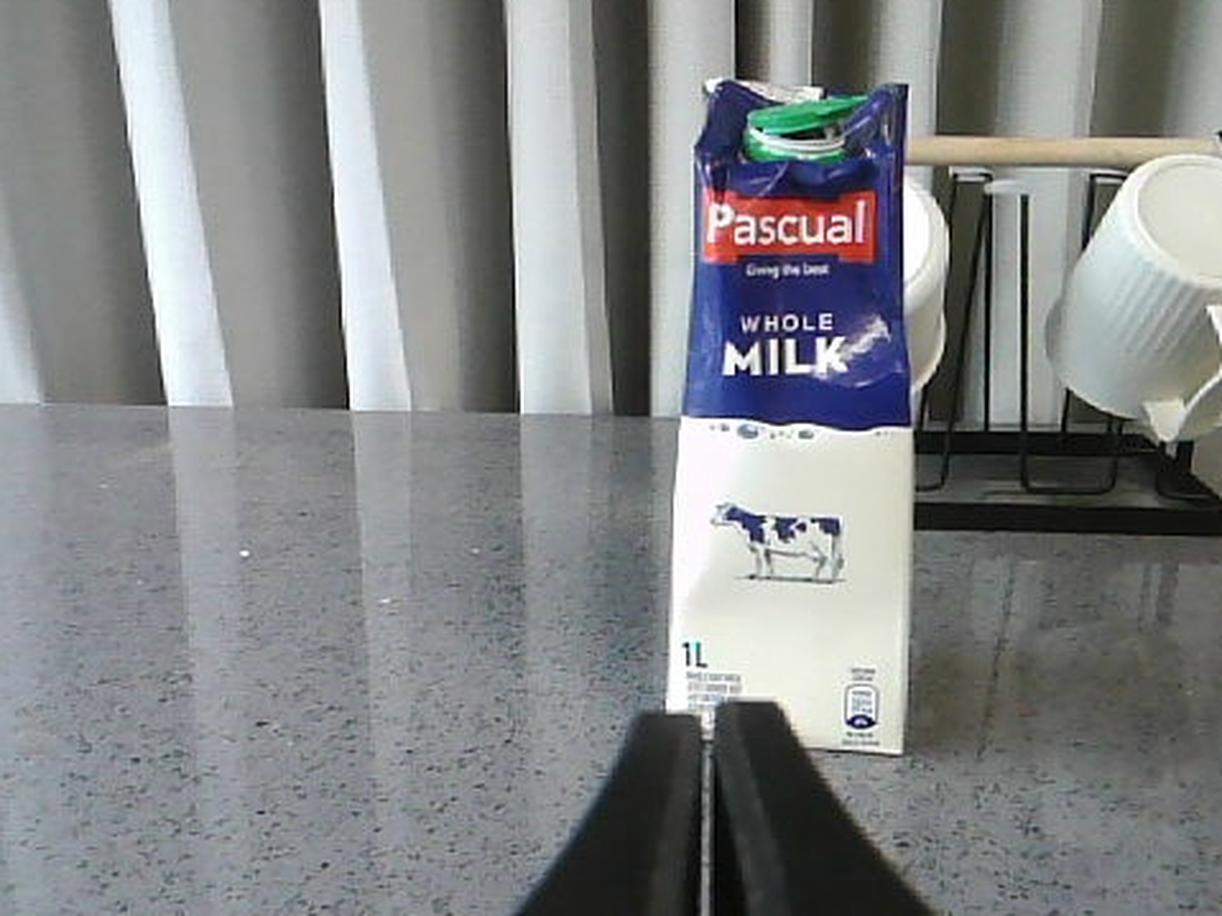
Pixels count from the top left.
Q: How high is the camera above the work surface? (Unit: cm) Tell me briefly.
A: It's 20.2 centimeters up.
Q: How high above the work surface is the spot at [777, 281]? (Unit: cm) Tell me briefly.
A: Its height is 14.8 centimeters.
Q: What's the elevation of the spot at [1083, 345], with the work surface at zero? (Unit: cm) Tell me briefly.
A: It's 8.6 centimeters up.
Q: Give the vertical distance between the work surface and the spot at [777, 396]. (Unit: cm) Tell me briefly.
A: Its height is 11.7 centimeters.
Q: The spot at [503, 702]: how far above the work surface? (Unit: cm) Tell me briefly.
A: Its height is 0.0 centimeters.
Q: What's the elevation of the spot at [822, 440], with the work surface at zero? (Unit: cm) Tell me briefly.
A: It's 10.5 centimeters up.
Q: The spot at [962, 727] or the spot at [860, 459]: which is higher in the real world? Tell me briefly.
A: It's the spot at [860, 459].
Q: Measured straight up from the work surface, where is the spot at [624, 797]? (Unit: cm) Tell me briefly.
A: Its height is 14.9 centimeters.
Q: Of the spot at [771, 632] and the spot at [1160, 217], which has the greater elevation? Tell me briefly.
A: It's the spot at [1160, 217].
